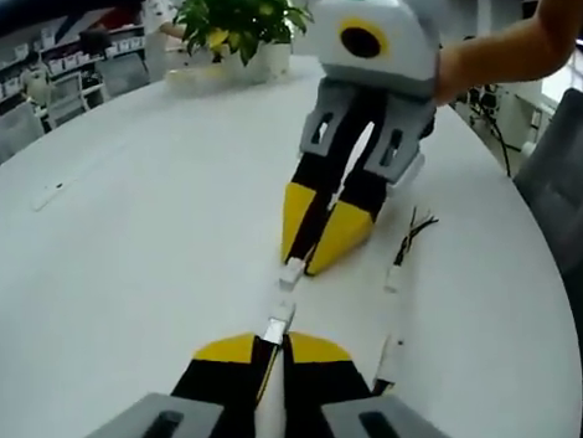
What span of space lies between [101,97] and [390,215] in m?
3.181

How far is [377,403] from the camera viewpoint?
5.4 centimetres

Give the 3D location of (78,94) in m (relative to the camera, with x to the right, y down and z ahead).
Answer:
(-2.198, -1.287, 1.825)

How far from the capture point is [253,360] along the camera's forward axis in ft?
0.273

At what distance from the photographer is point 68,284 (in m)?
0.144

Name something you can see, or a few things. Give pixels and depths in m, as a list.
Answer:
- white connector (279, 318): 0.132 m
- small white plug (292, 269): 0.159 m
- potted plant (242, 22): 0.513 m
- spare lead (407, 242): 0.180 m
- round white table (68, 314): 0.125 m

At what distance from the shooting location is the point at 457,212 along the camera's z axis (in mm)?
211

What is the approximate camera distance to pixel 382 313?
140 millimetres

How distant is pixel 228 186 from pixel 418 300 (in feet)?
0.623

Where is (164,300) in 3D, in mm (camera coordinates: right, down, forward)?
(-79, 52, 145)

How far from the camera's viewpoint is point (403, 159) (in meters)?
0.144

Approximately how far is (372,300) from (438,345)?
0.165ft

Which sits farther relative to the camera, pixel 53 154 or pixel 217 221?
pixel 53 154

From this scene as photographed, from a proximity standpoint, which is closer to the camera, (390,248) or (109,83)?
(390,248)

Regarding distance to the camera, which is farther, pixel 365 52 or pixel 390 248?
pixel 390 248

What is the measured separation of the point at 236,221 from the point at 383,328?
5.28 inches

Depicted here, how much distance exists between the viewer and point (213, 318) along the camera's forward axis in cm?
13.8

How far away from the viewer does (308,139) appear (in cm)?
17.0
